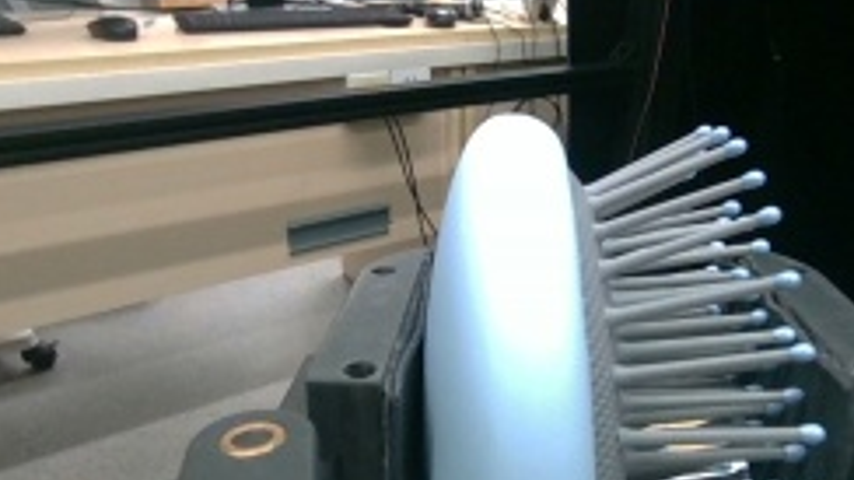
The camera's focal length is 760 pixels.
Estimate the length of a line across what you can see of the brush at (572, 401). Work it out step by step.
Actual size ~ 4.1 cm
Edge pixels: (428, 401), (796, 401)
Size in pixels = 796 - 428 = 368 px
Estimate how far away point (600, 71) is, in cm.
127.3
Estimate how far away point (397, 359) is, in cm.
8.3
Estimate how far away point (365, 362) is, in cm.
8.1
